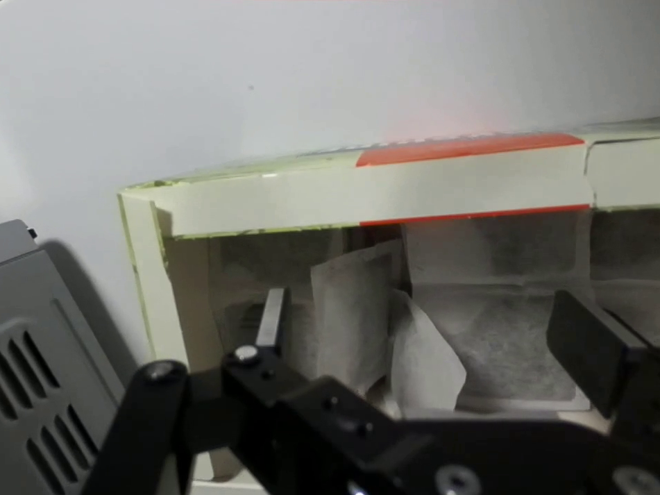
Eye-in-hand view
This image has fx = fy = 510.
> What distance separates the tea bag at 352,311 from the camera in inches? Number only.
9.4
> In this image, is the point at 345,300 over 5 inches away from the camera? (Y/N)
Y
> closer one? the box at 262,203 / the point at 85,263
box at 262,203
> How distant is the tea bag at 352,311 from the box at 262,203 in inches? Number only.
3.4
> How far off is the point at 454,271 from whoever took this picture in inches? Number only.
9.3
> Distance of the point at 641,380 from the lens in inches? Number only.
4.1
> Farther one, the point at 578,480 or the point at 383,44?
point at 383,44
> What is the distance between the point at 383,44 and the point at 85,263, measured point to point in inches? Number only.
9.2
